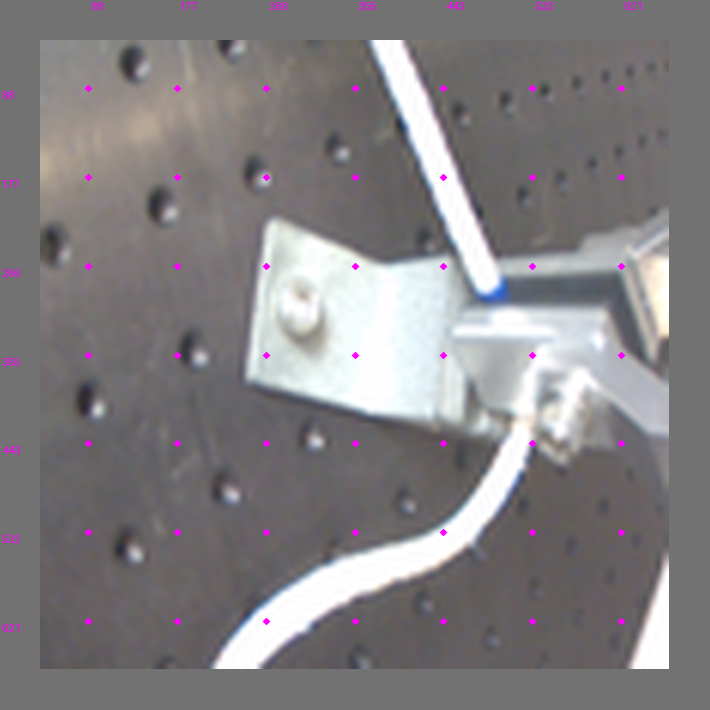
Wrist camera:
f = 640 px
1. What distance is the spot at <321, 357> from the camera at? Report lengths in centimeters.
15.3
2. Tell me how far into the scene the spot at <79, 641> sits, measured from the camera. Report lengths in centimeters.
12.0
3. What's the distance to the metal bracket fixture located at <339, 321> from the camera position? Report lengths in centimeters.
15.6
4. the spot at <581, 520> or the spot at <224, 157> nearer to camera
spot at <224, 157>
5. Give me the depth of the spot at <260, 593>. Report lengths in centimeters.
14.6
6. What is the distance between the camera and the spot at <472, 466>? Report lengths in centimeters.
18.9
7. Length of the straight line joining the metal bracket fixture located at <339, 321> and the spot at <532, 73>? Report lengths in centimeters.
10.8
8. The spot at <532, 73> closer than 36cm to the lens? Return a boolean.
true
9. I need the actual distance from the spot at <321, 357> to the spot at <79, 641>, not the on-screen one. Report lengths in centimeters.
7.3
